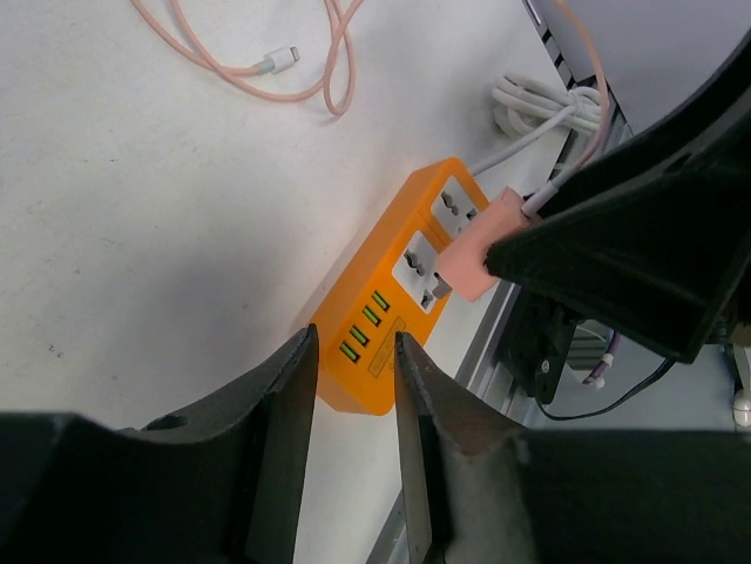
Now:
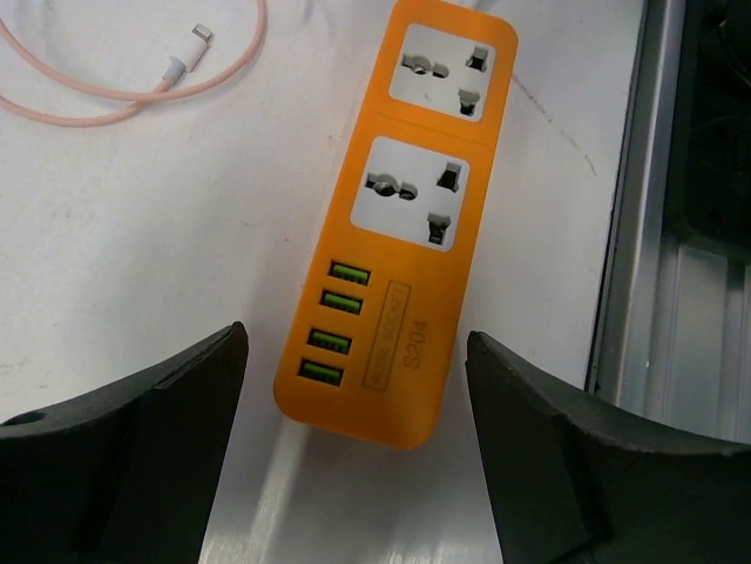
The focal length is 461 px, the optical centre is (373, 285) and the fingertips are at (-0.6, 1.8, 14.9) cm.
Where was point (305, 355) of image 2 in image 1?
[345, 339]
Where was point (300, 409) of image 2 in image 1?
[334, 369]
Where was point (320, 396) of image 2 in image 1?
[345, 366]
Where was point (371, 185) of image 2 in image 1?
[406, 256]
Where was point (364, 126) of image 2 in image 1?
[414, 220]
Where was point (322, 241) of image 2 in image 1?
[374, 277]
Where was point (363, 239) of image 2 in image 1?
[393, 285]
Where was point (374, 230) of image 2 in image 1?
[400, 284]
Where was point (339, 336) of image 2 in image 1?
[363, 335]
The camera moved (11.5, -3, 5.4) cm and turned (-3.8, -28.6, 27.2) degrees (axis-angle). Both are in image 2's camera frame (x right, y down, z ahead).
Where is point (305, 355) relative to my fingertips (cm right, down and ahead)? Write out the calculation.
In image 1: (345, 339)
Lens distortion: small
Without the rotation = (345, 339) rotated by (3.8, 28.6, -27.2) degrees = (604, 262)
Shift in x = 604 - 305 = 299 px
Pixels from centre = 604 - 373 = 231 px
Depth = (focal length × move right - pixels from centre × move ahead) / shift = (461 × 11.5 - 231 × 5.4) / 299 = (5301.5 - 1247.4) / 299 = 4054.1 / 299 = 13.6 cm
Right of the camera = (x - centre x) × depth / focal length = (305 - 373) × 13.6 / 461 = -2.0 cm
Down from the camera = (y - centre y) × depth / focal length = (355 - 285) × 13.6 / 461 = 2.1 cm
Offset = (right, down, depth) - fingertips = (-2.0, 2.1, 13.6) - (-0.6, 1.8, 14.9) = (-1.4, 0.3, -1.3) cm
Would closing now pinch that exact spot? yes
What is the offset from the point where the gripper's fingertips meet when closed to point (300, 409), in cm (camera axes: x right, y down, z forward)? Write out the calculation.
In image 1: (334, 369)
Lens distortion: small
Without the rotation = (334, 369) rotated by (3.8, 28.6, -27.2) degrees = (608, 297)
Shift in x = 608 - 300 = 308 px
Pixels from centre = 608 - 373 = 235 px
Depth = (focal length × move right - pixels from centre × move ahead) / shift = (461 × 11.5 - 235 × 5.4) / 308 = (5301.5 - 1269) / 308 = 4032.5 / 308 = 13.1 cm
Right of the camera = (x - centre x) × depth / focal length = (300 - 373) × 13.1 / 461 = -2.1 cm
Down from the camera = (y - centre y) × depth / focal length = (409 - 285) × 13.1 / 461 = 3.5 cm
Offset = (right, down, depth) - fingertips = (-2.1, 3.5, 13.1) - (-0.6, 1.8, 14.9) = (-1.5, 1.7, -1.8) cm
Would closing now pinch that exact spot? maybe
